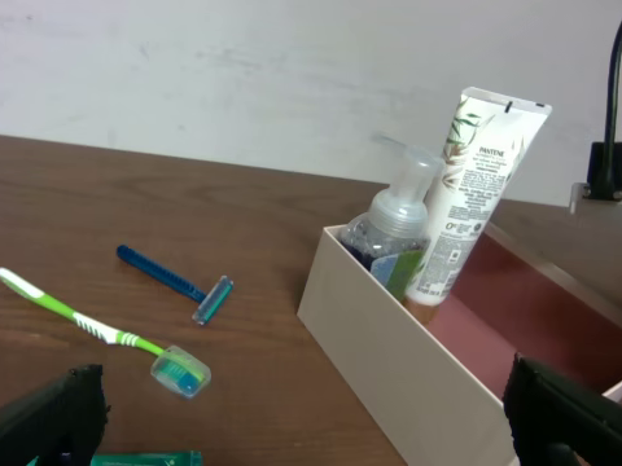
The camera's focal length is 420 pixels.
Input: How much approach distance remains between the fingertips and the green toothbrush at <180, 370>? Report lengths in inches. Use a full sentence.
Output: For the fingertips to be even with the green toothbrush at <180, 370>, the arm must advance 5.8 inches.
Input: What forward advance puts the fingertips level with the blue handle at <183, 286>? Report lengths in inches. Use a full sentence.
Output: Depth-wise, along the approach, the blue handle at <183, 286> lies in front of the fingers by 9.3 inches.
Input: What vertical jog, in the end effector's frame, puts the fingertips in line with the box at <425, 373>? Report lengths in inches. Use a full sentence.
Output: For the arm to point straight at the box at <425, 373>, its up/down shift in the end effector's frame is 4.6 inches down.
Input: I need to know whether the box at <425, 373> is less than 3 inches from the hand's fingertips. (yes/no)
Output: no
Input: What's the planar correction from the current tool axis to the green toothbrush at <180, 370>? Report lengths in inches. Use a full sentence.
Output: The in-plane displacement from the gripper axis to the green toothbrush at <180, 370> amounts to 3.1 inches to the left and 5.5 inches down.
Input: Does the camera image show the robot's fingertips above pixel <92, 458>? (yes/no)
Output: Yes.
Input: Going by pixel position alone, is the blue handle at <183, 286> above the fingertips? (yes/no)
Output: Yes.
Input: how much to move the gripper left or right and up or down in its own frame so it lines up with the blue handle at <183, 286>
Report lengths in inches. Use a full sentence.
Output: To line the gripper up with the blue handle at <183, 286> in its own frame, it should move 3.9 inches to the left and 5.1 inches down.
